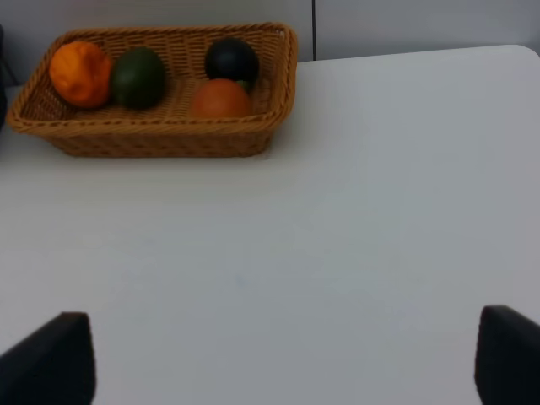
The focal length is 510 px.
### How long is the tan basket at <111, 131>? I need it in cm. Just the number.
29.6

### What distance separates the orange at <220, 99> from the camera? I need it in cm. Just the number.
53.7

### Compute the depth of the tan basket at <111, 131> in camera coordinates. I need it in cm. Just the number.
49.7

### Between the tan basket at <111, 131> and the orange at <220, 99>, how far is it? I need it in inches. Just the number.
4.5

